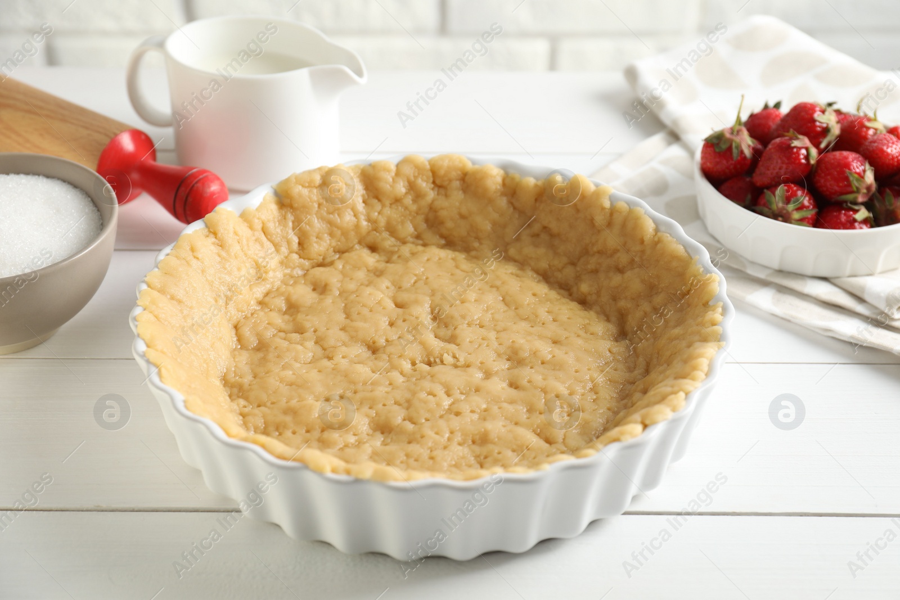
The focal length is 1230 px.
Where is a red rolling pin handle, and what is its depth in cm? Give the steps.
Position in the image: (158, 178)
Edge pixels: (102, 152), (219, 204)
Span in the image = sqrt((219 - 102)**2 + (204 - 152)**2) = 128 px
Actual span ~ 7.4 cm
Distance = focal length * actual span / span in the image = 1230 * 7.4 / 128 = 71.1 cm
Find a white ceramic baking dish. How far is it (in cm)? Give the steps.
Position in the image: (439, 499)
Edge pixels: (205, 481), (687, 445)
Span in the image = sqrt((687 - 205)**2 + (481 - 445)**2) = 483 px
Actual span ~ 20.8 cm
Distance = focal length * actual span / span in the image = 1230 * 20.8 / 483 = 53.0 cm
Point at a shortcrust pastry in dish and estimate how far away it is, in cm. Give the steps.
Position in the image: (430, 321)
Edge pixels: (142, 316), (718, 321)
Span in the image = sqrt((718 - 142)**2 + (321 - 316)**2) = 576 px
Actual span ~ 29.3 cm
Distance = focal length * actual span / span in the image = 1230 * 29.3 / 576 = 62.6 cm
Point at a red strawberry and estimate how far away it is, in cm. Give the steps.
Position in the image: (727, 151)
Edge pixels: (710, 180), (742, 96)
Span in the image = sqrt((742 - 710)**2 + (180 - 96)**2) = 90 px
Actual span ~ 5.1 cm
Distance = focal length * actual span / span in the image = 1230 * 5.1 / 90 = 69.7 cm
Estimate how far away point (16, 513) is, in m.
0.565
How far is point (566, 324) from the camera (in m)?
0.638
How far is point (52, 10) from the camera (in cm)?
90.5
